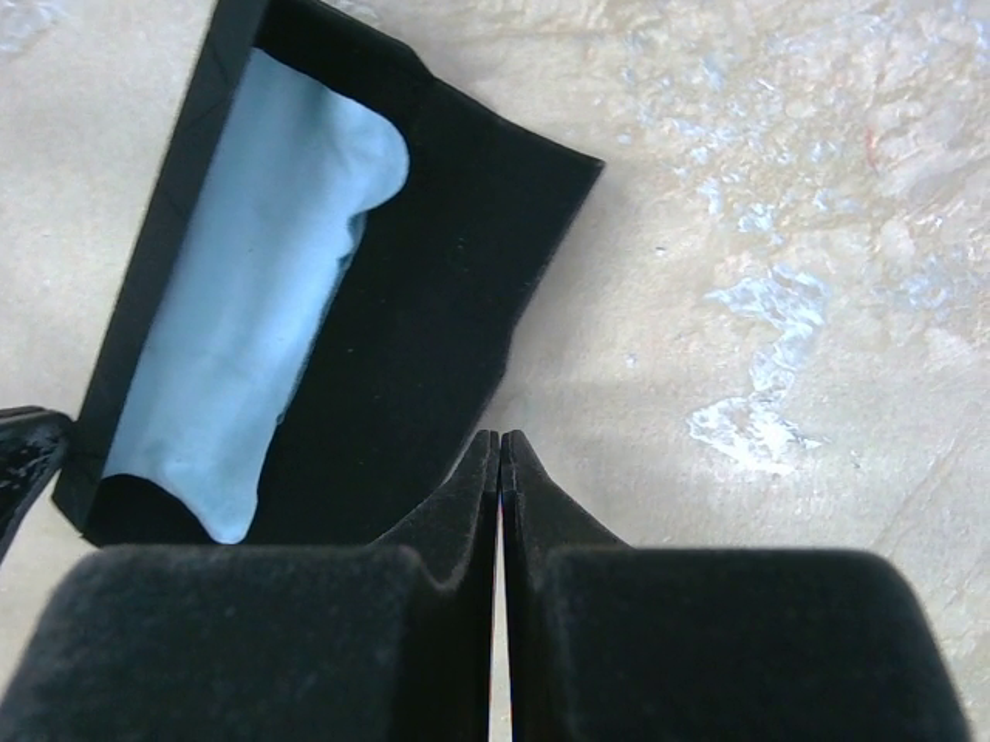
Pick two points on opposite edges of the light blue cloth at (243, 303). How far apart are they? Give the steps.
True size ≈ 12.6 cm
Edge pixels: (162, 486), (337, 95)
Size in the image = √((337 - 162)² + (486 - 95)²) = 428 px
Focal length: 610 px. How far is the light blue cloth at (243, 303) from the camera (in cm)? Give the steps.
Depth = focal length × true size / size in the image = 610 × 12.6 / 428 = 18.0 cm
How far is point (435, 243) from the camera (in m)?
0.173
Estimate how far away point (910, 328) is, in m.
0.165
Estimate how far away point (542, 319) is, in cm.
17.8
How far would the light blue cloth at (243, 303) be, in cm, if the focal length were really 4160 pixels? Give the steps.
Depth = focal length × true size / size in the image = 4160 × 12.6 / 428 = 122.5 cm
